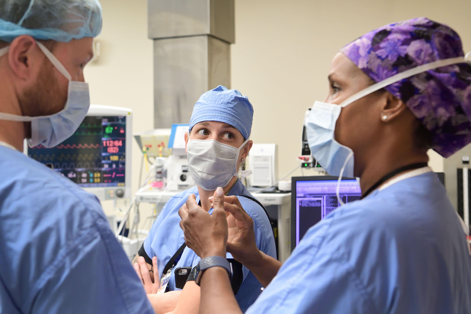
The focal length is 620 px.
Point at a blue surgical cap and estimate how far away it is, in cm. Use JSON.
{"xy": [224, 109], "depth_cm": 143.6}
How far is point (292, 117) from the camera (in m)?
3.51
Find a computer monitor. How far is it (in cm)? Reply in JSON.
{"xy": [94, 153], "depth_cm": 247.9}
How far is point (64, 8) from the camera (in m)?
1.05
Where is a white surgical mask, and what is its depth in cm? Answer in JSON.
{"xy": [213, 163], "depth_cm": 143.9}
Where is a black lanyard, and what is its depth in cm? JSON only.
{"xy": [392, 175], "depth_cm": 105.4}
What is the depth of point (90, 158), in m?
2.48
